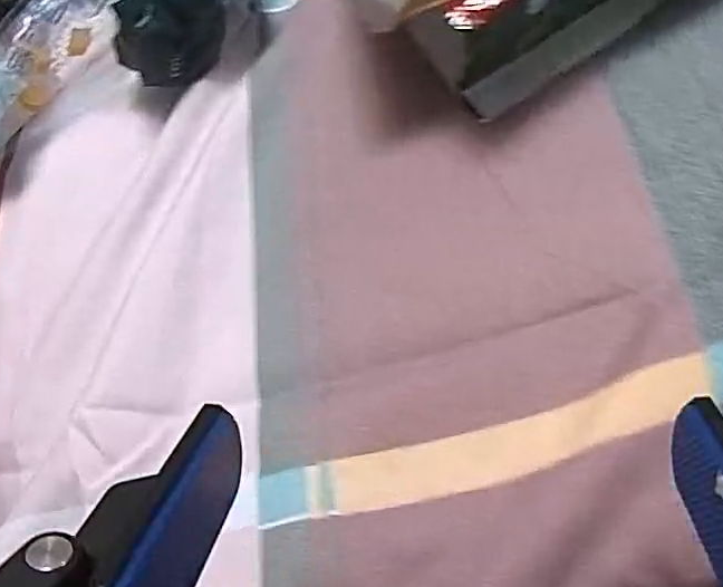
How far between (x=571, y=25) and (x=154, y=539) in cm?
20.3

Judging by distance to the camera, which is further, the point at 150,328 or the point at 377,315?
the point at 150,328

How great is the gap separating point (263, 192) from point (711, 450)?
0.172m

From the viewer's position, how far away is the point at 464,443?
0.171m

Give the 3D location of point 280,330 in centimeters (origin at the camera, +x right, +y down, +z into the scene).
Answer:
(-2.4, 1.1, 20.5)

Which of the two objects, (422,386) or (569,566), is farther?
(422,386)

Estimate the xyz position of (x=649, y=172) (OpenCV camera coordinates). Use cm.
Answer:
(8.3, -3.5, 18.4)

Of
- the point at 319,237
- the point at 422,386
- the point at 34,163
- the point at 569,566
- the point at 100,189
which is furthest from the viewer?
the point at 34,163

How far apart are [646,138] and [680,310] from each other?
57 mm

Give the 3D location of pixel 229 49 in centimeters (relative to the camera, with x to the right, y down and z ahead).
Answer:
(-5.7, -9.9, 26.9)

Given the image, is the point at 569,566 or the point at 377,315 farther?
the point at 377,315

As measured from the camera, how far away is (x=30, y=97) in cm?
29.1

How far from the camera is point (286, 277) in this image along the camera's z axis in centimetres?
21.3

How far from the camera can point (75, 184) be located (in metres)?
0.272

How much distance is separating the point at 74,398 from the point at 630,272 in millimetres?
184

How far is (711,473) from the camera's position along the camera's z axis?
0.092 metres

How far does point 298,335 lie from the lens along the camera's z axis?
203 millimetres

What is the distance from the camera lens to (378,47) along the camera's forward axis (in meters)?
0.242

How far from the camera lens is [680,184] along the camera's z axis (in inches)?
7.05

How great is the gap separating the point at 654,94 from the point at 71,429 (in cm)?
21.1

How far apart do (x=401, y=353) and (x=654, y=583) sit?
91 mm

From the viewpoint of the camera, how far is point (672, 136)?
186 mm

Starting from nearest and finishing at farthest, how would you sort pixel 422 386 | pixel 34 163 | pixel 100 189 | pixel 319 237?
pixel 422 386, pixel 319 237, pixel 100 189, pixel 34 163
